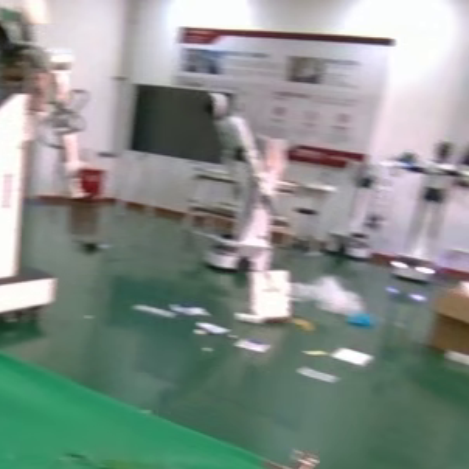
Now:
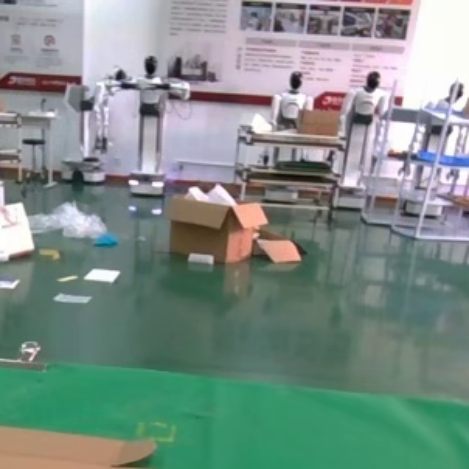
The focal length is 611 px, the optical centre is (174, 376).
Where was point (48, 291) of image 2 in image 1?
[293, 361]
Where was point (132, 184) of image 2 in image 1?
[397, 265]
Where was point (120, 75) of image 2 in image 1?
[410, 158]
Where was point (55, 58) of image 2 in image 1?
[344, 135]
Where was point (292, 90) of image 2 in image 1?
out of view
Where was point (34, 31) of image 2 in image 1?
[330, 110]
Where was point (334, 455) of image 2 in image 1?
out of view
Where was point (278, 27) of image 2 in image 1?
out of view
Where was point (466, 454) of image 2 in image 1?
out of view
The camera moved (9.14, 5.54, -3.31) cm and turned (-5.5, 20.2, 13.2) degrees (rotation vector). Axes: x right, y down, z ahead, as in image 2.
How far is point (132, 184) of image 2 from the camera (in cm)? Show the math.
In image 1: (397, 265)
Lens distortion: small
With the camera's turn undone = (397, 265) rotated by (5.5, -20.2, -13.2) degrees = (140, 188)
Parallax in x = 140 - 132 = 8 px, too small to triangulate
Depth by eye ≈ 570.0 cm
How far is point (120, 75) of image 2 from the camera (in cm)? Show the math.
In image 1: (410, 158)
Lens distortion: small
With the camera's turn undone = (410, 158) rotated by (5.5, -20.2, -13.2) degrees = (130, 80)
Parallax in x = 130 - 120 = 10 px
Pixels from centre = 130 - 174 = -44 px
Depth = (focal length * move right - pixels from centre * move ahead) / parallax = (611 * 9.14 - (-44) * (-3.31)) / 10 = (5584.54 - 145.64) / 10 = 5438.9 / 10 = 543.9 cm
